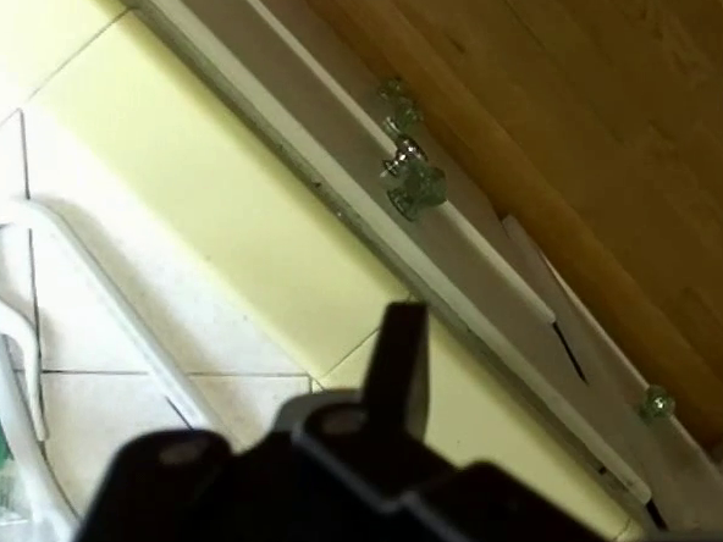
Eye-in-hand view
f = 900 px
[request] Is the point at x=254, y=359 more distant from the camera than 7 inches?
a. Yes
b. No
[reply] a
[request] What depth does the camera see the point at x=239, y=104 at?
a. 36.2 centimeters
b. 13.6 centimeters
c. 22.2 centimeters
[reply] a
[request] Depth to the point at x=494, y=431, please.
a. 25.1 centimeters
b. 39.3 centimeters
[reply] b
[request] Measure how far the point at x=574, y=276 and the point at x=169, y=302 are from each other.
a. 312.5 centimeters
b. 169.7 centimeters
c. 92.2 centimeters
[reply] c
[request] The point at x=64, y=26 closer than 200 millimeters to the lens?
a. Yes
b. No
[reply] b
